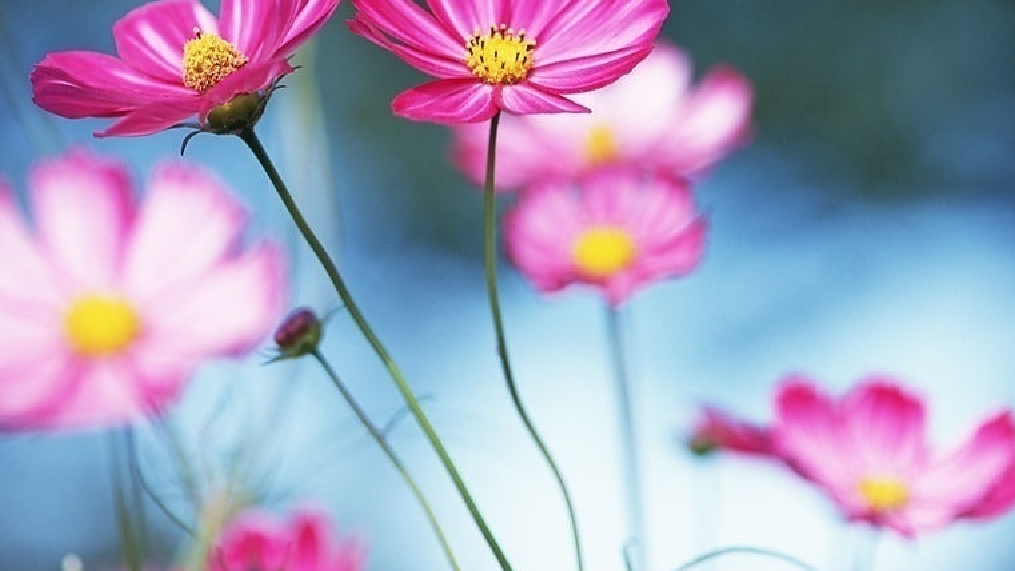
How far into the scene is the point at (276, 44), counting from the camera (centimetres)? 38.8 centimetres
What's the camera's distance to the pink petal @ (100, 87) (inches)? 15.6 inches
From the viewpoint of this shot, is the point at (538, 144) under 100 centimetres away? yes
